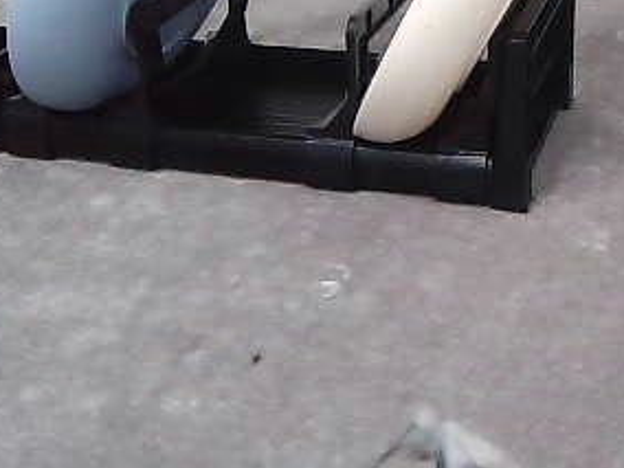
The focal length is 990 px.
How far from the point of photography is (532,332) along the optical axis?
1.136 feet

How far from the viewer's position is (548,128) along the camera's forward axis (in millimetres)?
474

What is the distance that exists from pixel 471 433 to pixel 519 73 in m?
0.153

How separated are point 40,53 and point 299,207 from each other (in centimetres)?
12.3

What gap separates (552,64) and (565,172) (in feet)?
0.172

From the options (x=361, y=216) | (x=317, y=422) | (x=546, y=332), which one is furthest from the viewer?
(x=361, y=216)

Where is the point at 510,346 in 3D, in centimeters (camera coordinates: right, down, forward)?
(6.9, 3.9, 34.0)

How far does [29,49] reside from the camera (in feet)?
1.400

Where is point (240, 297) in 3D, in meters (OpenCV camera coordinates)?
(-0.027, 0.024, 0.385)

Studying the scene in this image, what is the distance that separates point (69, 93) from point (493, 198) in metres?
0.195

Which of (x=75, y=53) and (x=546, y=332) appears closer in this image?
(x=546, y=332)

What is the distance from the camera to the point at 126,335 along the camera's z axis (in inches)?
14.71

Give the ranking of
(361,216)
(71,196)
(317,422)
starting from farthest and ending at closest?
(71,196), (361,216), (317,422)

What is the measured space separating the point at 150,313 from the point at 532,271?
0.146 m

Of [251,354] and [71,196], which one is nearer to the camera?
[251,354]

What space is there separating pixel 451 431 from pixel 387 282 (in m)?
0.087

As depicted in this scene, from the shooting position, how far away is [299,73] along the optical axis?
53.5cm

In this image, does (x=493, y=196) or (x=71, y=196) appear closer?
(x=493, y=196)

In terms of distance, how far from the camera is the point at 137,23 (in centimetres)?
44.9

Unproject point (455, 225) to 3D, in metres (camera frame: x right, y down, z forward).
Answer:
(0.060, -0.004, 0.413)

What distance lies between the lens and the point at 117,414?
1.103 feet

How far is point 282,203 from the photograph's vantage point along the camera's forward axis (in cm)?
44.4

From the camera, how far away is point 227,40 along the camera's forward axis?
535 millimetres
